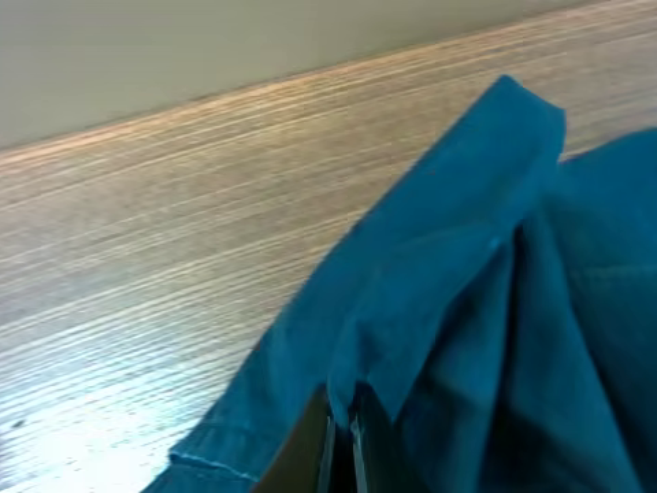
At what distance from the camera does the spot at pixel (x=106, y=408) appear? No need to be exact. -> 20 centimetres.
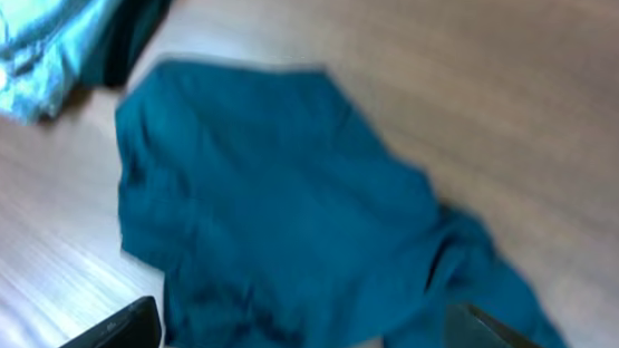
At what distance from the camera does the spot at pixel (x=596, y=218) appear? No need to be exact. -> 35 centimetres.
